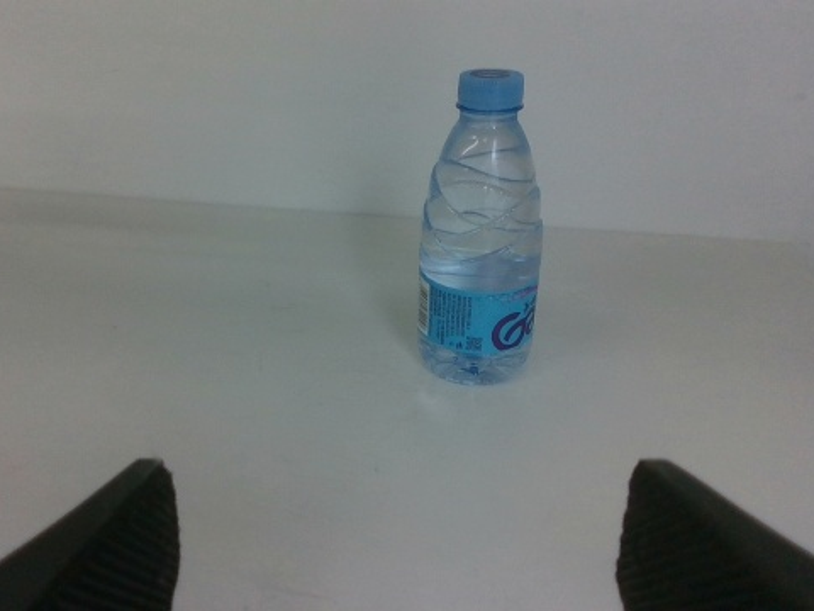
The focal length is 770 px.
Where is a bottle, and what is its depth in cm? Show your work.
Pixel: (482, 209)
Endpoints: (472, 384), (492, 71)
Span in the image = sqrt((492 - 472)**2 + (384 - 71)**2) = 314 px
Real span ~ 16.7 cm
Distance = focal length * real span / span in the image = 770 * 16.7 / 314 = 41.0 cm
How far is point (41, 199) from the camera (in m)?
0.68
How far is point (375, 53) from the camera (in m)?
0.58
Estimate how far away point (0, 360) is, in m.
0.46
